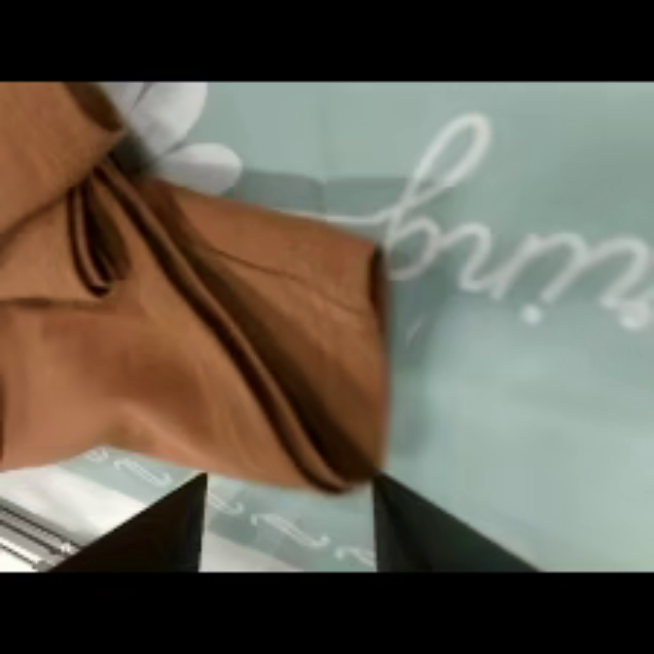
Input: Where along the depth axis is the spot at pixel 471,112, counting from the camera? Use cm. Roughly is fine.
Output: 14
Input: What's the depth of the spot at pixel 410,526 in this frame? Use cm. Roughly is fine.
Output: 16
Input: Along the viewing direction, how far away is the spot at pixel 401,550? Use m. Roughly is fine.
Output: 0.16
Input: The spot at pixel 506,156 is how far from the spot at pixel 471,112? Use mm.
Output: 12
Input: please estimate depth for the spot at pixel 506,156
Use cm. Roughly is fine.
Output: 14
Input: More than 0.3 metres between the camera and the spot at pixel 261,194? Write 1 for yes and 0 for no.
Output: 0
